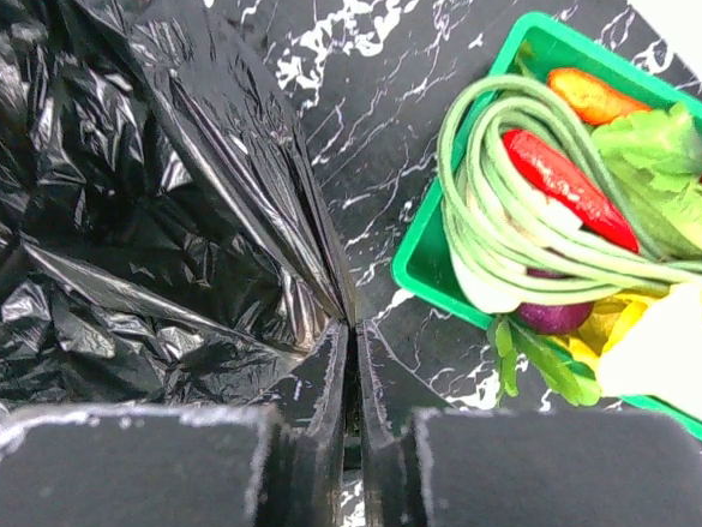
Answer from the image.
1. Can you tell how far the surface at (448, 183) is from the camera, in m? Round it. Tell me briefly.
In this image, the depth of the surface at (448, 183) is roughly 0.35 metres.
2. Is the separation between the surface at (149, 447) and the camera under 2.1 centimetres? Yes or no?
No
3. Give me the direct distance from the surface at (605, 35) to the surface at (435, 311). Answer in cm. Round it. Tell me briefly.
Straight-line distance, the surface at (605, 35) to the surface at (435, 311): 30 centimetres.
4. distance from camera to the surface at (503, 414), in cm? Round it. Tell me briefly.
In this image, the depth of the surface at (503, 414) is roughly 3 centimetres.
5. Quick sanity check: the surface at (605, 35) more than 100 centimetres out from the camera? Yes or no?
No
